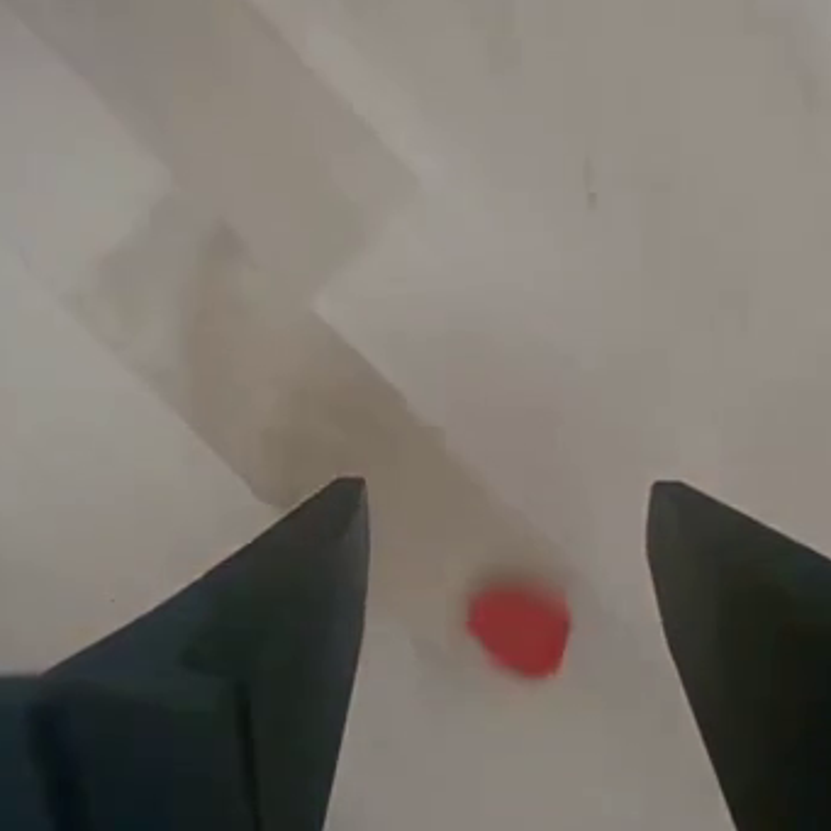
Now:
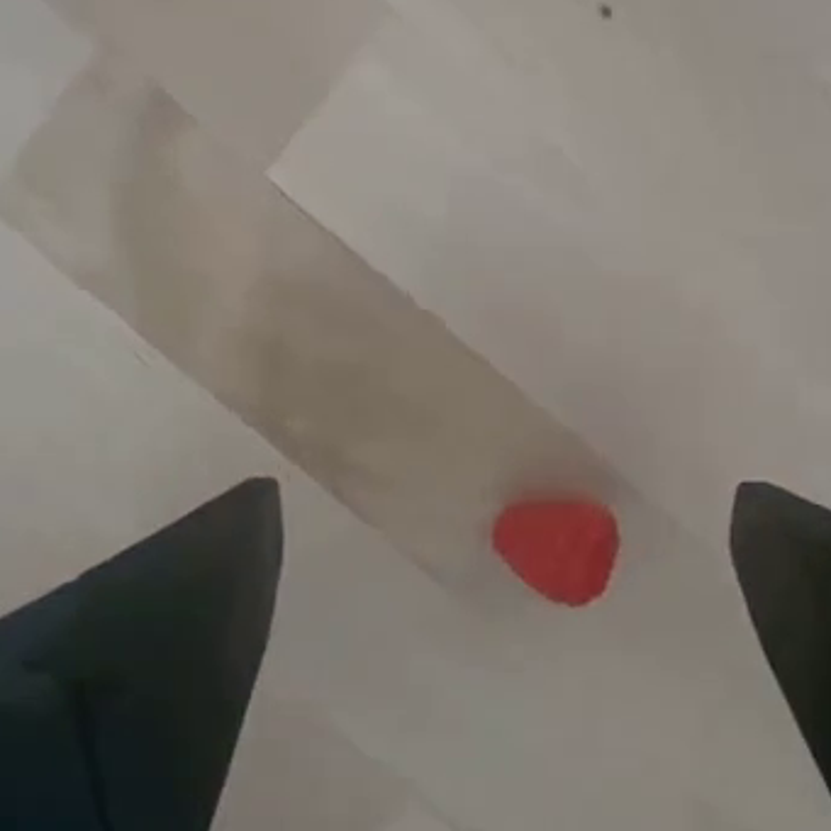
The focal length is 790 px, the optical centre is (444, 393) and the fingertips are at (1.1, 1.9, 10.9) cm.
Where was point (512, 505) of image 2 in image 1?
[484, 593]
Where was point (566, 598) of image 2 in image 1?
[526, 674]
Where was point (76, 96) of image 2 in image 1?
[152, 224]
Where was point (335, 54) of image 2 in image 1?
[375, 213]
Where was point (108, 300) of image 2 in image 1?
[159, 391]
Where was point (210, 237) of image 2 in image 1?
[255, 349]
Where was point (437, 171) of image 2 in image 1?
[449, 313]
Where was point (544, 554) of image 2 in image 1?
[509, 637]
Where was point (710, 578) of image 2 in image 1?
[643, 665]
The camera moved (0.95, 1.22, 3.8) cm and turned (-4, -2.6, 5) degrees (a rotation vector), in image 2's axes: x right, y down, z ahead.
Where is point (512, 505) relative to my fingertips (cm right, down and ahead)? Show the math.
Same point in image 1: (484, 593)
Lens distortion: small
Corrected for the turn = (484, 593) rotated by (4, 2.6, -5) degrees = (534, 530)
Shift in y = 530 − 505 = 25 px
Pixels from centre = 530 − 393 = 137 px
Depth = (focal length × move down − pixels from centre × move ahead) ÷ shift = (790 × 1.22 − 137 × 3.8) ÷ 25 = (963.8 − 520.6) ÷ 25 = 443.2 ÷ 25 = 17.7 cm
Right of the camera = (x − centre x) × depth ÷ focal length = (512 − 444) × 17.7 ÷ 790 = 1.5 cm
Down from the camera = (y − centre y) × depth ÷ focal length = (505 − 393) × 17.7 ÷ 790 = 2.5 cm
Offset = (right, down, depth) − fingertips = (1.5, 2.5, 17.7) − (1.1, 1.9, 10.9) = (0.4, 0.6, 6.8) cm
If I closed now, would that point be between the fingertips? no
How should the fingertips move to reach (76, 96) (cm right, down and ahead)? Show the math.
Same point in image 1: (152, 224)
Lens distortion: small
Corrected for the turn = (152, 224) rotated by (4, 2.6, -5) degrees = (172, 193)
Shift in y = 193 − 96 = 97 px
Pixels from centre = 193 − 393 = -200 px
Depth = (focal length × move down − pixels from centre × move ahead) ÷ shift = (790 × 1.22 − (-200) × 3.8) ÷ 97 = (963.8 − (-760)) ÷ 97 = 1723.8 ÷ 97 = 17.8 cm
Right of the camera = (x − centre x) × depth ÷ focal length = (76 − 444) × 17.8 ÷ 790 = -8.3 cm
Down from the camera = (y − centre y) × depth ÷ focal length = (96 − 393) × 17.8 ÷ 790 = -6.7 cm
Offset = (right, down, depth) − fingertips = (-8.3, -6.7, 17.8) − (1.1, 1.9, 10.9) = (-9.4, -8.6, 6.9) cm
If I closed now, would that point be between the fingertips? no
